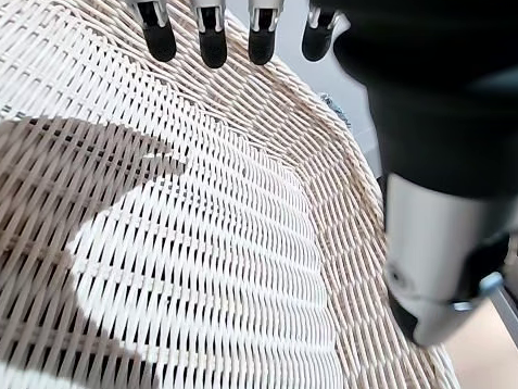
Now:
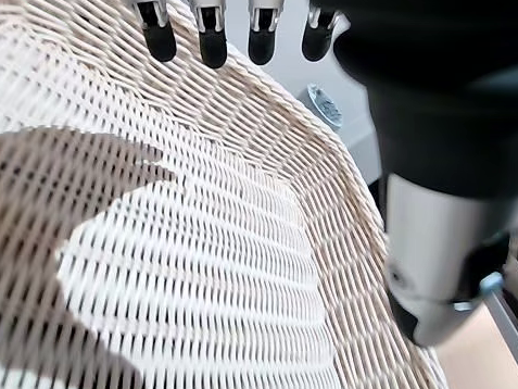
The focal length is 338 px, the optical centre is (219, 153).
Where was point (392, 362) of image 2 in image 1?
[396, 348]
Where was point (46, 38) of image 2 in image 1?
[56, 1]
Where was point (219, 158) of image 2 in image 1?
[224, 136]
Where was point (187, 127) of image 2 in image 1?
[192, 103]
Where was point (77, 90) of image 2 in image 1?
[84, 52]
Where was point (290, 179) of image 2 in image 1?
[295, 166]
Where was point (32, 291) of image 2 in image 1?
[26, 228]
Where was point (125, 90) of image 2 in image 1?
[131, 60]
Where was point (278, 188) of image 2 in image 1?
[283, 174]
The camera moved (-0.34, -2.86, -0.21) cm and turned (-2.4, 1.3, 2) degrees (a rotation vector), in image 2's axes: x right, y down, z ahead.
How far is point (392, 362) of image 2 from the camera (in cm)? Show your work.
Same point in image 1: (396, 348)
Lens distortion: small
With the camera's turn undone = (396, 348) rotated by (2.4, -1.3, -2) degrees = (389, 322)
Parallax in y = 322 - 362 = -40 px
Pixels from centre = 322 - 153 = 169 px
Depth = (focal length * move down - pixels from centre * move ahead) / parallax = (338 * (-2.86) - 169 * (-0.21)) / (-40) = (-966.68 - (-35.49)) / (-40) = -931.19 / (-40) = 23.3 cm
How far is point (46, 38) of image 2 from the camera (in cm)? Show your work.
Same point in image 1: (56, 1)
Lens distortion: small
With the camera's turn undone = (56, 1) rotated by (2.4, -1.3, -2) degrees = (37, -12)
Parallax in y = -12 - 38 = -50 px
Pixels from centre = -12 - 153 = -165 px
Depth = (focal length * move down - pixels from centre * move ahead) / parallax = (338 * (-2.86) - (-165) * (-0.21)) / (-50) = (-966.68 - 34.65) / (-50) = -1001.33 / (-50) = 20.0 cm
